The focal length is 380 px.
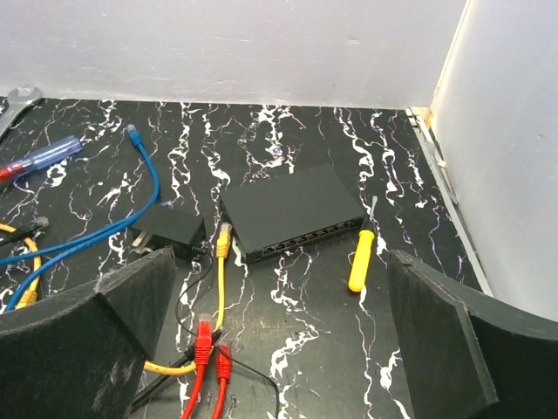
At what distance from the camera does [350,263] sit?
450 millimetres

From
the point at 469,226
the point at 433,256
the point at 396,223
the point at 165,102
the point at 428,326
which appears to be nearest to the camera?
the point at 428,326

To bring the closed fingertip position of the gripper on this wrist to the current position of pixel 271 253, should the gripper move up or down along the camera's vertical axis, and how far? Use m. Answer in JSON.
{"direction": "down", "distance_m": 0.033}

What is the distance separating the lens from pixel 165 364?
364mm

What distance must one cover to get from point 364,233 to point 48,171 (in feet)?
1.405

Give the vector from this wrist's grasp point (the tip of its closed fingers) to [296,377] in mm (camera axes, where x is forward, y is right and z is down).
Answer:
(212, 18, 143)

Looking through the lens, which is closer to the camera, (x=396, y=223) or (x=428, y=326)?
(x=428, y=326)

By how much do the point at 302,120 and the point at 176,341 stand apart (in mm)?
404

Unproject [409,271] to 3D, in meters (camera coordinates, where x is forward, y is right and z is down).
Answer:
(0.117, 0.041, 0.019)

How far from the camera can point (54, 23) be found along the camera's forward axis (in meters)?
0.570

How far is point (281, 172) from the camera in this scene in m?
0.548

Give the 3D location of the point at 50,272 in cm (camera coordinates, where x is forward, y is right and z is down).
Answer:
(42.3, -25.0, 6.9)

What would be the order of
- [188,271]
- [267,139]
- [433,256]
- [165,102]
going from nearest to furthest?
1. [188,271]
2. [433,256]
3. [267,139]
4. [165,102]

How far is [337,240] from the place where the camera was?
47.2 cm

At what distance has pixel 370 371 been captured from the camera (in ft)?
1.207

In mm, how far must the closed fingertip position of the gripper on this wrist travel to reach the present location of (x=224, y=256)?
296

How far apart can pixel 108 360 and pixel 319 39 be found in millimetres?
589

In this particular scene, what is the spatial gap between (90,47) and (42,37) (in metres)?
0.068

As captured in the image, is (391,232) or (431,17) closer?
(391,232)

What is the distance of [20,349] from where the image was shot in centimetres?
6.8

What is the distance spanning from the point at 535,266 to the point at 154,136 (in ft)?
1.759

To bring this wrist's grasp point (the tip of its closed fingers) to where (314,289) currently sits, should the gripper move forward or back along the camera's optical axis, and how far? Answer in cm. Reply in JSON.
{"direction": "forward", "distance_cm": 27.6}

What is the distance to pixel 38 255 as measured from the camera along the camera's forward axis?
425mm

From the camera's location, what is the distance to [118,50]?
598mm

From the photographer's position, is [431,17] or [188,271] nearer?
[188,271]

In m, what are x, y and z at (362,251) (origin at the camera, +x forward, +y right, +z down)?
(0.442, 0.099, 0.050)

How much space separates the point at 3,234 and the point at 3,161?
0.135m
